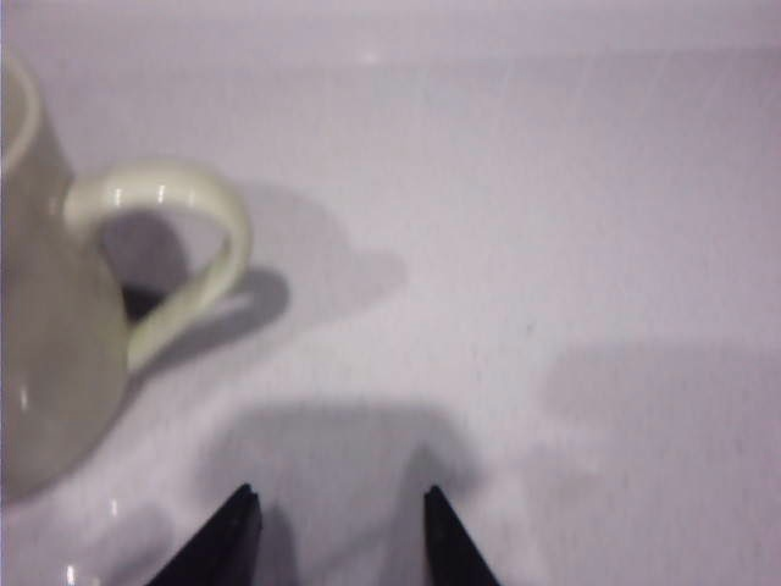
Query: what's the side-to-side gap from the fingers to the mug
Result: Roughly 7.1 centimeters left.
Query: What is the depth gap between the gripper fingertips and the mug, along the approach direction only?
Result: It's 4.4 centimeters.
